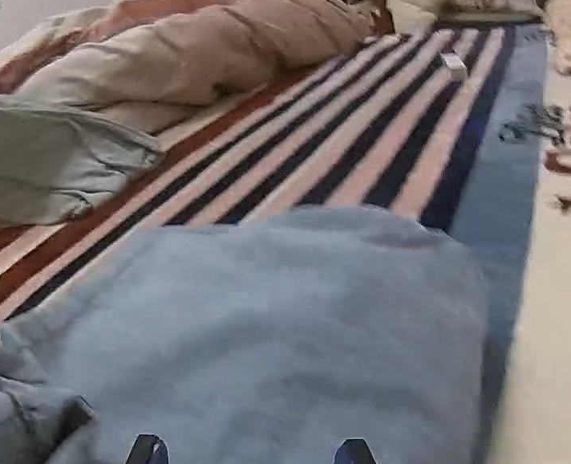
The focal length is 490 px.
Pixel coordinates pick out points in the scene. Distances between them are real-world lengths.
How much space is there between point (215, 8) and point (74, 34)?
287mm

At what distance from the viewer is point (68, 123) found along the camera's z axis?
666 millimetres

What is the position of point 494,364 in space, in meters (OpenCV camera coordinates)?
(0.118, 0.069, 0.251)

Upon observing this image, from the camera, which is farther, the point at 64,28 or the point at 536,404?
the point at 64,28

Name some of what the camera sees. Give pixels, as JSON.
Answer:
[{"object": "pants", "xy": [295, 325]}]

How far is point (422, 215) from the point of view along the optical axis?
1.362 feet

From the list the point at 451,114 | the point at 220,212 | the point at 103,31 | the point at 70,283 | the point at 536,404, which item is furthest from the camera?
the point at 103,31

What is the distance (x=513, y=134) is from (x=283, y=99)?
0.469 meters

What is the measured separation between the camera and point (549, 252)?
32.3 cm

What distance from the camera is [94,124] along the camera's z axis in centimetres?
68.3

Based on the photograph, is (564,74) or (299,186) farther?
(564,74)

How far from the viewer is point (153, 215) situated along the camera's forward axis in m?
0.559

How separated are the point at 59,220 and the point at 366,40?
3.007ft

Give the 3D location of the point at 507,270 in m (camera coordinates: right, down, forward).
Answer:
(0.154, 0.022, 0.319)

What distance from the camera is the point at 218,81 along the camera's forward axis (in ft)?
3.020

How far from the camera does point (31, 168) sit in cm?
65.7

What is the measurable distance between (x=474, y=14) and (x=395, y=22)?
328mm

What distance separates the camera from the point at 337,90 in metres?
0.861
